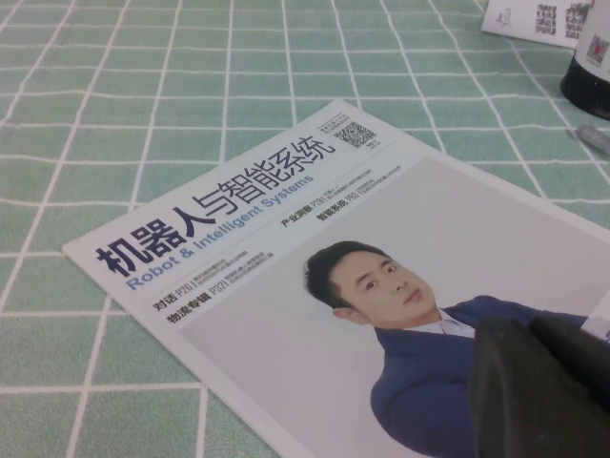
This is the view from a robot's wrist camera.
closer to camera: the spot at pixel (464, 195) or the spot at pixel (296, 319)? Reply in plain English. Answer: That's the spot at pixel (296, 319).
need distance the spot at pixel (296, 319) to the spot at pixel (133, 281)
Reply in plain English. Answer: Best guess: 8.3 centimeters.
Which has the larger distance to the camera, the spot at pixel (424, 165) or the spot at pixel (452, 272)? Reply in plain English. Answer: The spot at pixel (424, 165) is more distant.
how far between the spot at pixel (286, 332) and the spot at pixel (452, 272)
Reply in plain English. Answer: My estimate is 9.4 centimeters.
